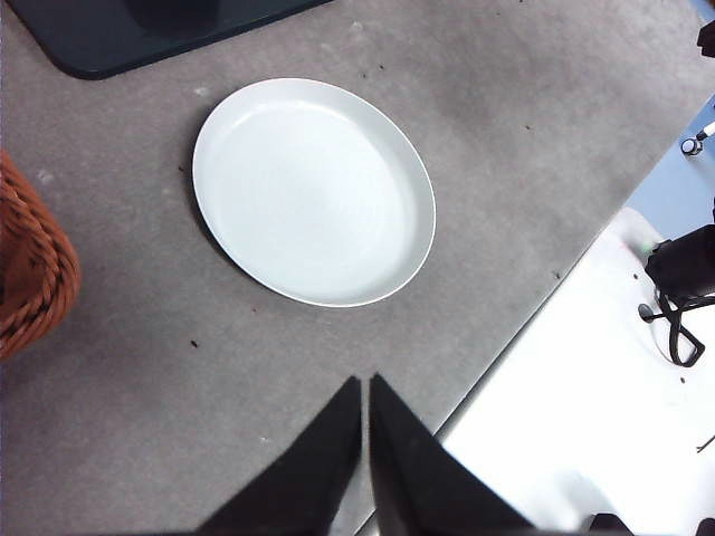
For the spot at pixel (x=563, y=268) and the plate located at (x=314, y=190), whose distance to the camera is larger? -> spot at pixel (x=563, y=268)
For this photo, is the spot at pixel (x=371, y=468) or the tray located at (x=102, y=38) closer to the camera? -> spot at pixel (x=371, y=468)
Need depth of the spot at pixel (x=384, y=50) from the camera. (Unit: cm) No need to be exact. -> 48
Quick check: how far is the plate located at (x=314, y=190) from the tray located at (x=102, y=38) in cm? No need to be exact. -> 18
Work out how far the spot at pixel (x=498, y=133) is from the camera's viewpoint. (Unit: cm) No need to be exact. -> 50
how far is it the spot at pixel (x=572, y=58) to the spot at pixel (x=581, y=256)
(Unit: cm) No need to be exact. -> 27
Measure the spot at pixel (x=498, y=133) to the spot at pixel (x=384, y=50), straight line. (Unit: cm) No need to be exact. -> 14
